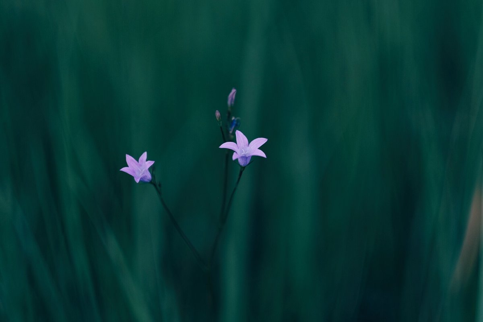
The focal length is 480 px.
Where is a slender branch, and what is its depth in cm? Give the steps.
Position in the image: (179, 229)
Endpoints: (151, 181), (206, 271)
Apparent size = √((206 - 151)² + (271 - 181)²) = 105 px
Actual size ≈ 6.1 cm
Depth = focal length · actual size / apparent size = 480 · 6.1 / 105 = 27.9 cm
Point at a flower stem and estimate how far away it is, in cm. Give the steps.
Position in the image: (224, 217)
Endpoints: (209, 266), (242, 166)
Apparent size = √((242 - 209)² + (266 - 166)²) = 105 px
Actual size ≈ 6.0 cm
Depth = focal length · actual size / apparent size = 480 · 6.0 / 105 = 27.4 cm
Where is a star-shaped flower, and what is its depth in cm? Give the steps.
Position in the image: (244, 148)
Endpoints: (219, 147), (263, 151)
Apparent size = √((263 - 219)² + (151 - 147)²) = 44 px
Actual size ≈ 2.5 cm
Depth = focal length · actual size / apparent size = 480 · 2.5 / 44 = 27.3 cm
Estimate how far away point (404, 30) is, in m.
0.37
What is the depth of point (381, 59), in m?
0.37
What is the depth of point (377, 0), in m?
0.36
